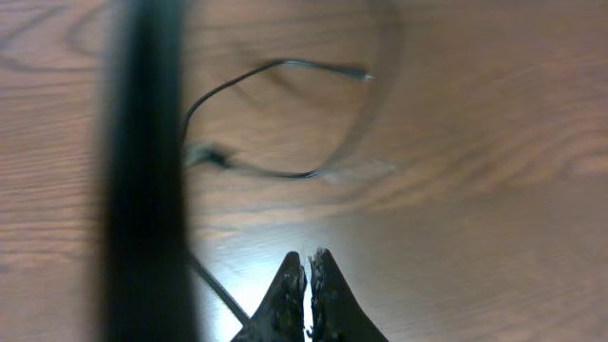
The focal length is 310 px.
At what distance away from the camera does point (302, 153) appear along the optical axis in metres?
0.341

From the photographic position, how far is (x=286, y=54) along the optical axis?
339 mm

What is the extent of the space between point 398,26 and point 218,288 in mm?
353

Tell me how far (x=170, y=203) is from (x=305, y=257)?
163 mm

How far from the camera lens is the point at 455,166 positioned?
1.106ft

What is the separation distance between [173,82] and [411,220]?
12.06 inches

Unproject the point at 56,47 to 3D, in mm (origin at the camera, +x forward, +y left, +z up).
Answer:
(345, 276, 138)

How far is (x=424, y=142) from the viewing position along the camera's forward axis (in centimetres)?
33.7

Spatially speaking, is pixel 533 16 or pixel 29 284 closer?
pixel 533 16

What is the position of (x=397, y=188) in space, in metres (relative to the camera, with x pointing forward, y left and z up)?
(0.339, -0.106, -0.021)

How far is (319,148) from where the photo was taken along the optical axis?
34.0 centimetres

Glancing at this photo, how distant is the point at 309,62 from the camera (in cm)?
33.9

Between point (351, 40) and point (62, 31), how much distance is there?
325mm

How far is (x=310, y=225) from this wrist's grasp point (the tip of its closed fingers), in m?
0.250

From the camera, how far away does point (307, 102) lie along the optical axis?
34.0 cm

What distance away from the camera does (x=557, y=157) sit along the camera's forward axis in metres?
0.334

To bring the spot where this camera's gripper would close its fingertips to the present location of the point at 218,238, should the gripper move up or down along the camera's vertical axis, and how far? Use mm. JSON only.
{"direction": "down", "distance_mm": 43}

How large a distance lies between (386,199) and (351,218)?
0.143 feet

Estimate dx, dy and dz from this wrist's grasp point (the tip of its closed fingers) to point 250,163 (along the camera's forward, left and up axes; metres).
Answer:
(0.248, 0.056, 0.041)

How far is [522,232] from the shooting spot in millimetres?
337

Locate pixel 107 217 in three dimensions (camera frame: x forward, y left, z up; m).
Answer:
(0.348, 0.220, -0.054)

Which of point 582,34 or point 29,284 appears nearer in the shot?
point 582,34

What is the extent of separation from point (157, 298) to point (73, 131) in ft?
0.698

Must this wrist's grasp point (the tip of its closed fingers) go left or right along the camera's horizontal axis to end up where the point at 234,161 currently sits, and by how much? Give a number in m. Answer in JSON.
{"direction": "left", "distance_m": 0.074}
